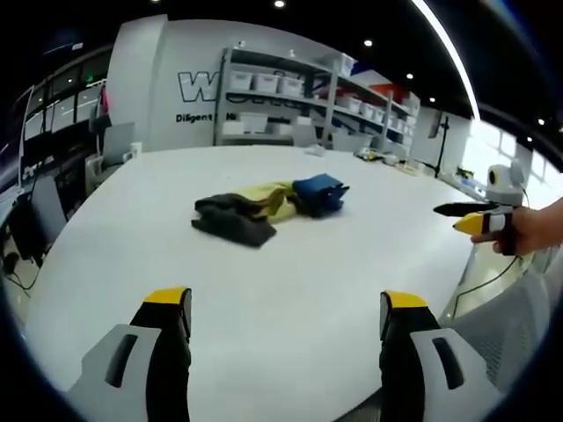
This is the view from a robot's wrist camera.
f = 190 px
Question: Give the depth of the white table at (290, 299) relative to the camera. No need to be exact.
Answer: 21 cm, roughly.

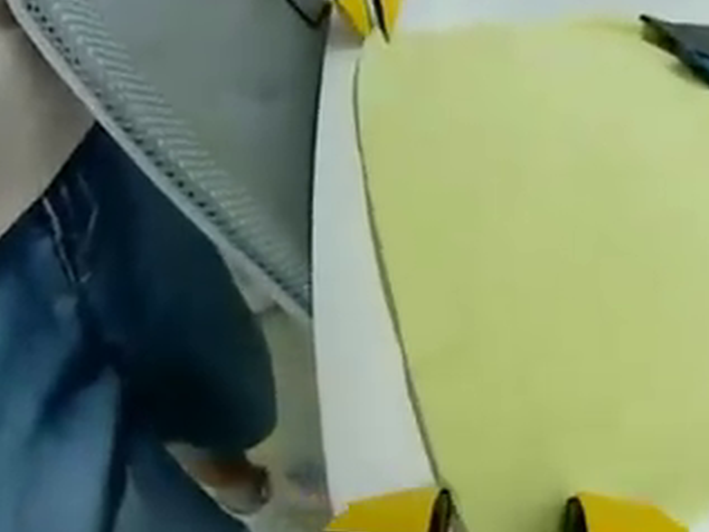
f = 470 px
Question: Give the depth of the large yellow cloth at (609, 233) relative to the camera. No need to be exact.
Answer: 17 cm, roughly.

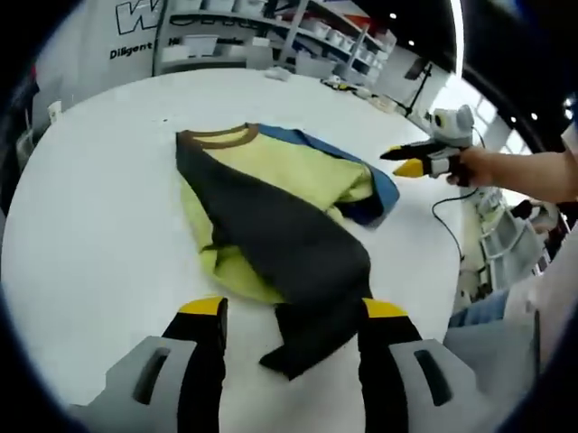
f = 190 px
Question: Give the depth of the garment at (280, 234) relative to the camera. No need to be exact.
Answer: 16 cm, roughly.

